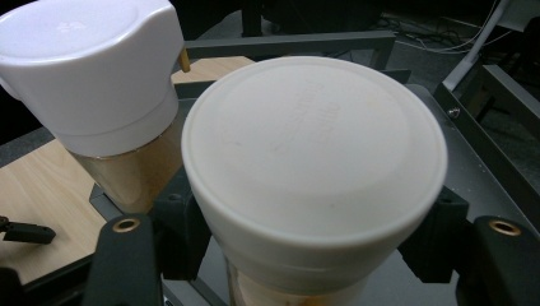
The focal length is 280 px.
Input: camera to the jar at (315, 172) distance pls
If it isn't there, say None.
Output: ~5.4 cm
